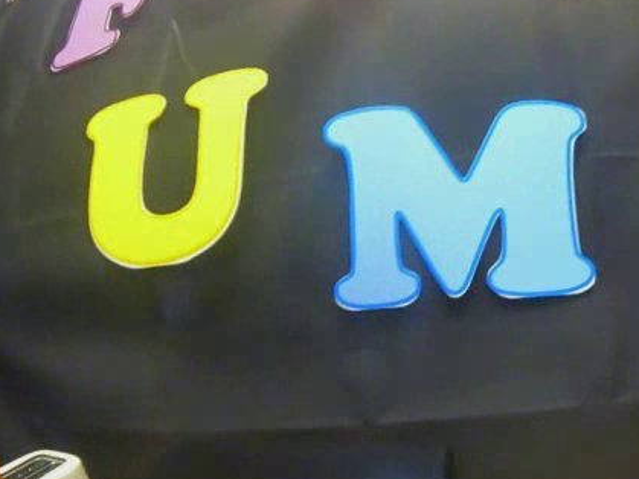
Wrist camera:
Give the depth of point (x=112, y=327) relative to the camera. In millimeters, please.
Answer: 699 mm
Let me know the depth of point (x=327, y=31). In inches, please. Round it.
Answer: 25 in
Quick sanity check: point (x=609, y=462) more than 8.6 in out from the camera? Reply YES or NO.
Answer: YES
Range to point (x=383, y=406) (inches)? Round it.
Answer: 23 in
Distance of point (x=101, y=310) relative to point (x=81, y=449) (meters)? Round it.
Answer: 0.28 m
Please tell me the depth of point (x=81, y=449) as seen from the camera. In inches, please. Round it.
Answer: 28 in
